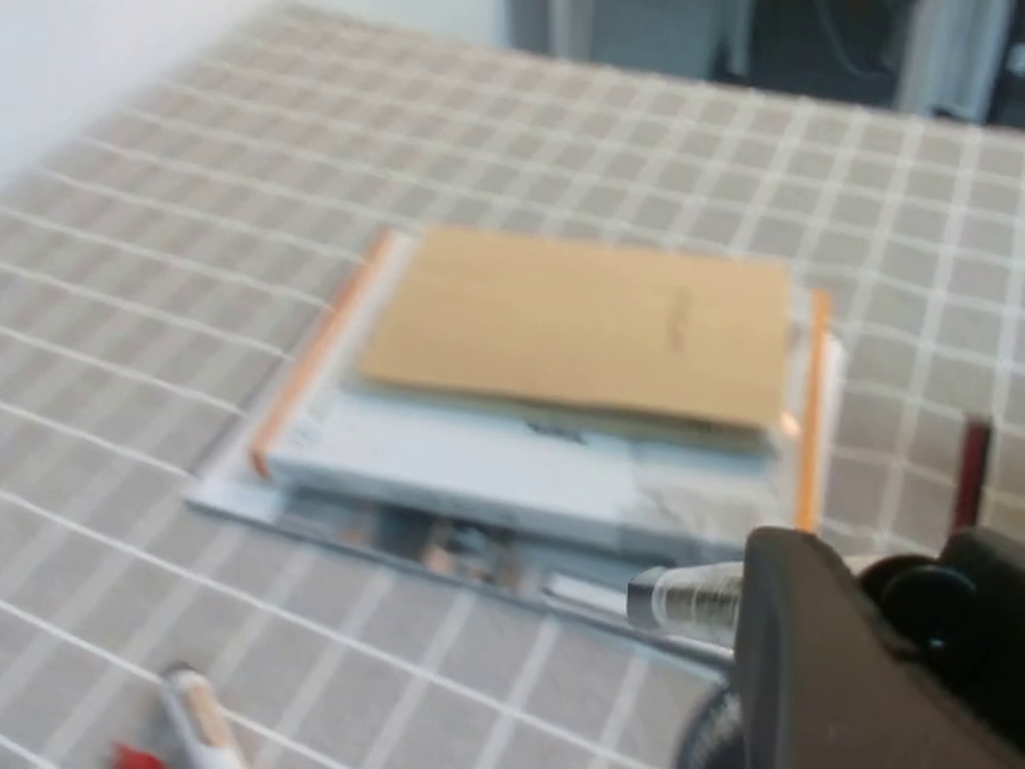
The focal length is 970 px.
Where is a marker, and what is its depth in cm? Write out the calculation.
Pixel: (194, 708)
Edges: (177, 730), (222, 710)
Apparent span = sqrt((222 - 177)**2 + (730 - 710)**2) = 49 px
Actual span ~ 1.9 cm
Depth = focal length * actual span / apparent span = 970 * 1.9 / 49 = 37.6 cm
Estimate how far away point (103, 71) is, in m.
0.78
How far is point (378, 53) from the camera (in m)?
0.84
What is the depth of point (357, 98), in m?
0.78
